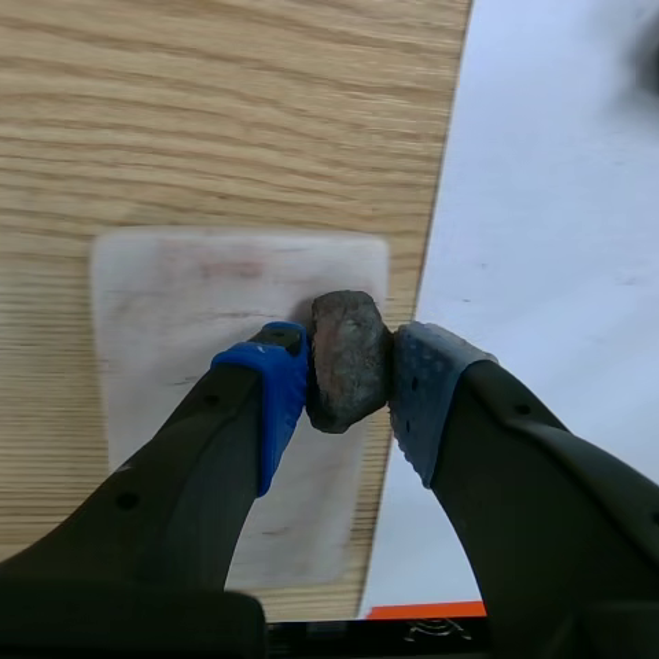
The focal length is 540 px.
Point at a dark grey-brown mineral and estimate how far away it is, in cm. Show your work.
Location: (349, 361)
Opposite edges: (311, 361), (391, 362)
Size in pixels = sqrt((391 - 311)^2 + (362 - 361)^2) = 80 px
Real size ≈ 2.1 cm
Distance from the camera = focal length * real size / size in pixels = 540 * 2.1 / 80 = 14.2 cm
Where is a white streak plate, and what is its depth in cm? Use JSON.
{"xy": [190, 317], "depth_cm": 11.8}
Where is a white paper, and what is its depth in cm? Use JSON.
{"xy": [573, 273], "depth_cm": 13.1}
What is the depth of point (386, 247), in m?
0.114
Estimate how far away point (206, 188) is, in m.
0.115
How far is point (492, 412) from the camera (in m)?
0.103
